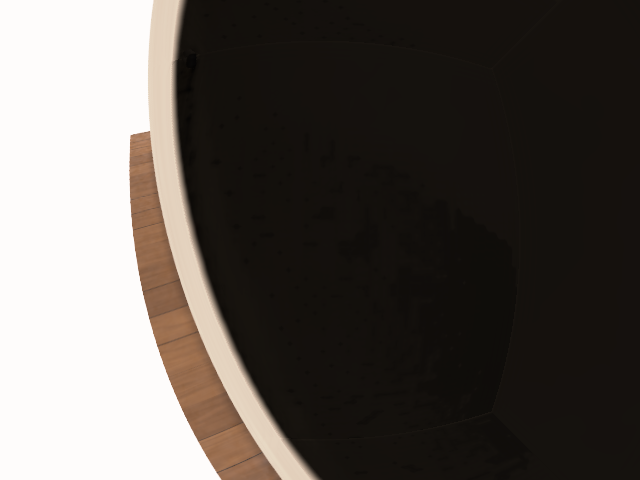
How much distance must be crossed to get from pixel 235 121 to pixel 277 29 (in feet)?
0.222

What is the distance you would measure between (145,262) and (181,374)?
59.6 cm

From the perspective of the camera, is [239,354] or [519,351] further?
[239,354]

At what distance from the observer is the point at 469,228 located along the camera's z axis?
47 mm

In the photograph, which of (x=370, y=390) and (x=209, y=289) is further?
(x=209, y=289)

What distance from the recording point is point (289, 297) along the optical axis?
13.4cm

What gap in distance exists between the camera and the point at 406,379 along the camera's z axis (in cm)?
7.5

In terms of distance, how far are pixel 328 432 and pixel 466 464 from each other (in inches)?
5.12

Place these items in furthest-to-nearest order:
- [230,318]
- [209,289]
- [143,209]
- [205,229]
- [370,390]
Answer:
[143,209]
[209,289]
[230,318]
[205,229]
[370,390]

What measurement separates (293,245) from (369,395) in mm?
76

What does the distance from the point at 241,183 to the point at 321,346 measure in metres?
0.106

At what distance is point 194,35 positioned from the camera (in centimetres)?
19.0

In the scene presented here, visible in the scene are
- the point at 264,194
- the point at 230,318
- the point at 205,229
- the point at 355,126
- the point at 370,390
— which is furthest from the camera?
the point at 230,318

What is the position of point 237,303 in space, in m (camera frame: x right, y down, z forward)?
(-0.090, 0.069, 0.260)

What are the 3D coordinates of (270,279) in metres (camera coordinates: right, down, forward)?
(-0.030, 0.024, 0.151)

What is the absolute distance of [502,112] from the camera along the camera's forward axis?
0.034 metres

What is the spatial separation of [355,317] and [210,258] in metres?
0.296

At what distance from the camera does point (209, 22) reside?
5.69 inches

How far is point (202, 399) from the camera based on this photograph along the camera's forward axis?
765mm

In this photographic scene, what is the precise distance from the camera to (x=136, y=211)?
1.246 m

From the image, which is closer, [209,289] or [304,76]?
[304,76]

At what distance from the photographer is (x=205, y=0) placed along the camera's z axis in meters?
0.146

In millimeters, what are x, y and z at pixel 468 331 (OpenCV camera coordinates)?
(37, 23, 52)
